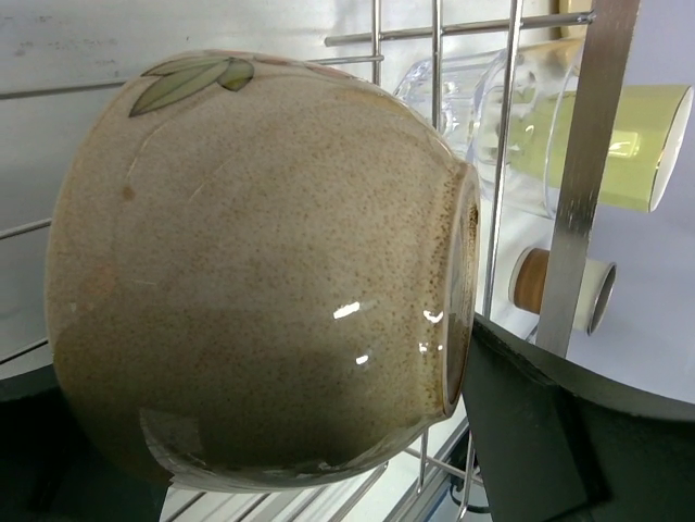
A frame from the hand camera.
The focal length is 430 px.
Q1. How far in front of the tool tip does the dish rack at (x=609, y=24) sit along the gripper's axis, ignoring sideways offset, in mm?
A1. About 59 mm, forward only.

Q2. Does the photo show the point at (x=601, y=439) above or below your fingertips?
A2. In the photo, the point at (x=601, y=439) is below the fingertips.

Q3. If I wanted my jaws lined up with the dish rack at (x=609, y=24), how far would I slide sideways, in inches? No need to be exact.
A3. Probably 3 in to the right.

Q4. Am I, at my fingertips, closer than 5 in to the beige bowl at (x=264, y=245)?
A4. Yes.

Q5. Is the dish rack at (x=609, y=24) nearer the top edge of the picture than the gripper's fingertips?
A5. Yes.

